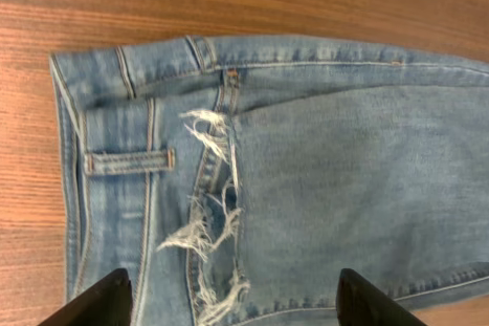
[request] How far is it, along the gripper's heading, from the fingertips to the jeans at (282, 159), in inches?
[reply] 6.1
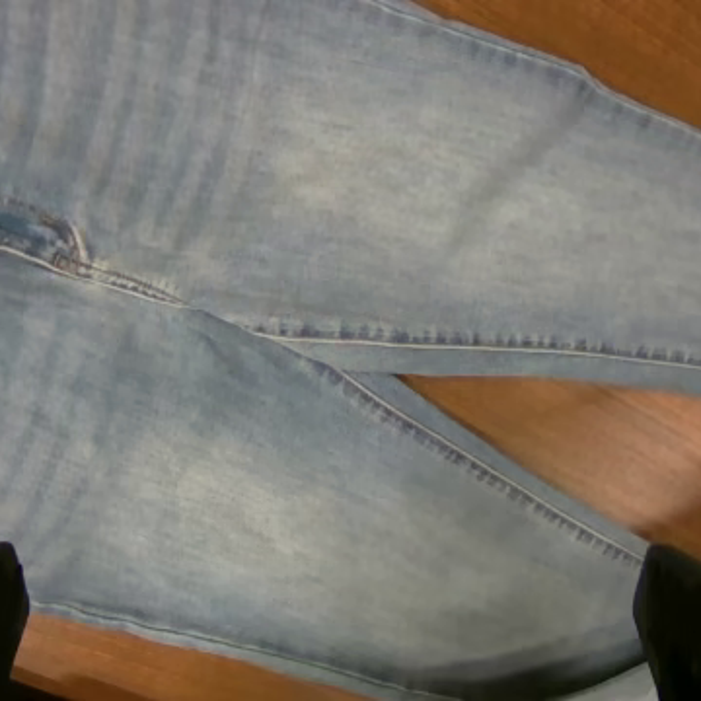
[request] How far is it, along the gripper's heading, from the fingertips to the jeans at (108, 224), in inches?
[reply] 11.5
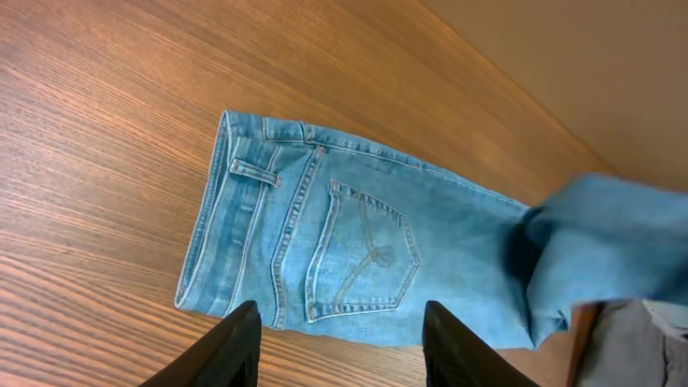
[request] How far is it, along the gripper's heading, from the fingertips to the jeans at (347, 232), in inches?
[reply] 9.8
